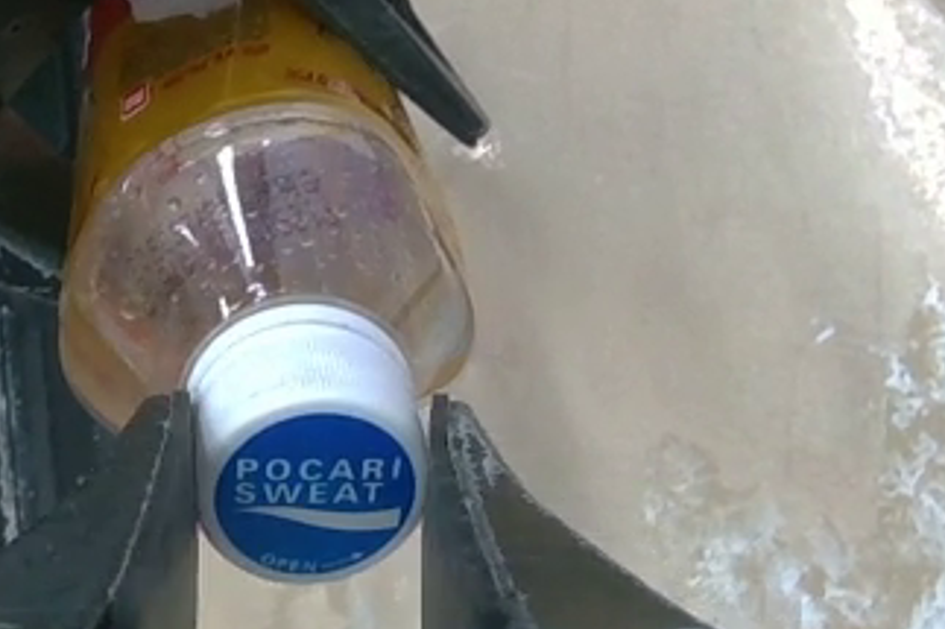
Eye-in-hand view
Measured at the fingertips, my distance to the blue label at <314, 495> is 1.3 cm.
